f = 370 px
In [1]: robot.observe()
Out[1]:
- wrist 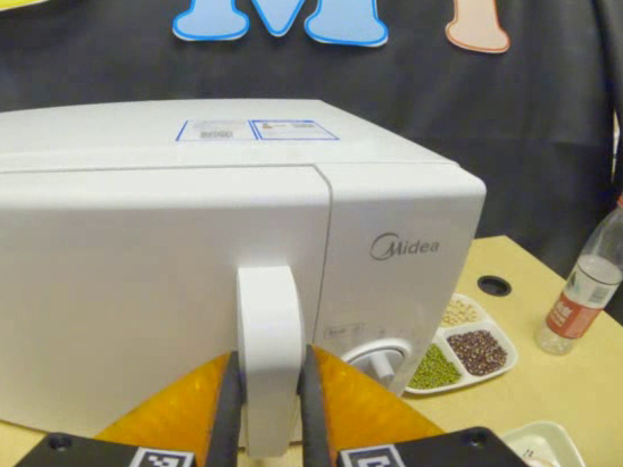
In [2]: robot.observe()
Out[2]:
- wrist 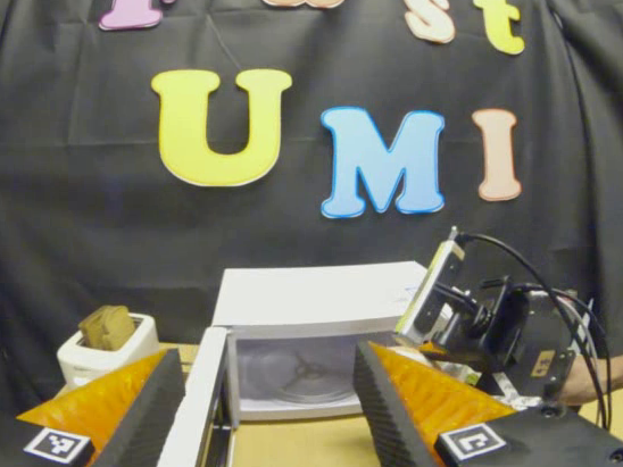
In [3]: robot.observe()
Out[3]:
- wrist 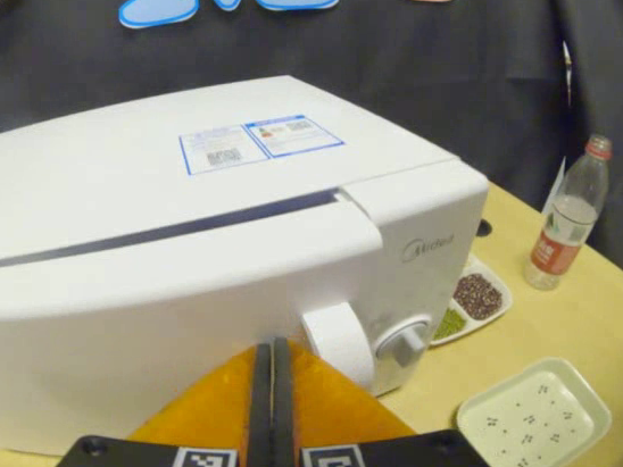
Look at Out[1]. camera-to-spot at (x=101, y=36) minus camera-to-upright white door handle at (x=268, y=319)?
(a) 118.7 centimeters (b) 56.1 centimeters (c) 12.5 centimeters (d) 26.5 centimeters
(d) 26.5 centimeters
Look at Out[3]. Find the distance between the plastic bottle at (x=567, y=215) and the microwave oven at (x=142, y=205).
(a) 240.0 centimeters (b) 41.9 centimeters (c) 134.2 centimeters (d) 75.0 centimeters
(b) 41.9 centimeters
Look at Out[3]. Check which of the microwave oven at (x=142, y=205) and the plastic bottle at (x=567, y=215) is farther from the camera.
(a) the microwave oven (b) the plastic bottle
(b) the plastic bottle
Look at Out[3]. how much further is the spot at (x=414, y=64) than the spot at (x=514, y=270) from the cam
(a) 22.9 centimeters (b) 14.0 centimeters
(b) 14.0 centimeters
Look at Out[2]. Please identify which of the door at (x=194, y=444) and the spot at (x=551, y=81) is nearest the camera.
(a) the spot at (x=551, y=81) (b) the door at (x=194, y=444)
(b) the door at (x=194, y=444)
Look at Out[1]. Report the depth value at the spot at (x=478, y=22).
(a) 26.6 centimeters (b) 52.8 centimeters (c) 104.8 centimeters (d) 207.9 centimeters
(b) 52.8 centimeters
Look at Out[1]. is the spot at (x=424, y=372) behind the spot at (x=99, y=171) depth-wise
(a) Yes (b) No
(a) Yes
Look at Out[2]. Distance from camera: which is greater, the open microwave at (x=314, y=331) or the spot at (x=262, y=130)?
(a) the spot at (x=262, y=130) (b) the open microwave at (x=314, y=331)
(a) the spot at (x=262, y=130)
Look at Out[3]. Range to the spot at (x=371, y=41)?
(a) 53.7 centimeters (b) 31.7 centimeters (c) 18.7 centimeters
(a) 53.7 centimeters
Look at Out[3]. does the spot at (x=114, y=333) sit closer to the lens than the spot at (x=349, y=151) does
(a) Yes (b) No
(a) Yes
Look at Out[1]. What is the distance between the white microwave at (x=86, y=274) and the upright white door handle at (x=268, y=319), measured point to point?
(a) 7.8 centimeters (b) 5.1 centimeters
(a) 7.8 centimeters
